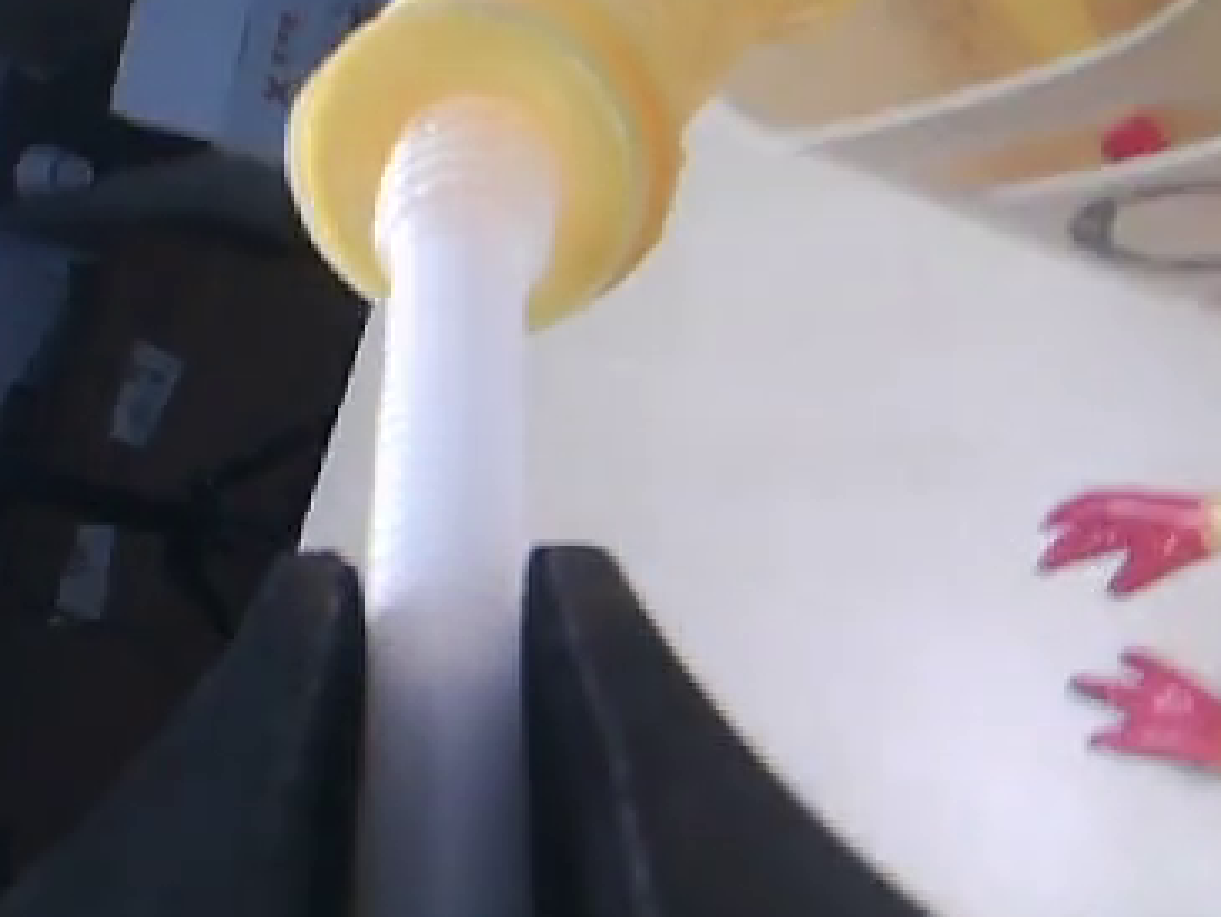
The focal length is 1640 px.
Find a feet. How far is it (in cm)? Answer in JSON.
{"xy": [1159, 533], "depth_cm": 39.3}
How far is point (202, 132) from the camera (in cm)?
161.8
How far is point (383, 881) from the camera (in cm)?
9.5
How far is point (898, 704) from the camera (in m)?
0.488
